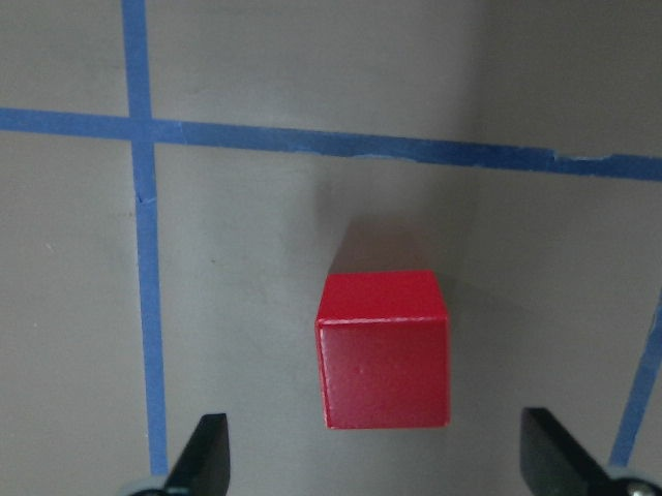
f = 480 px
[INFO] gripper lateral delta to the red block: 5 mm right
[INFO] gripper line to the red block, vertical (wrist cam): 30 mm up
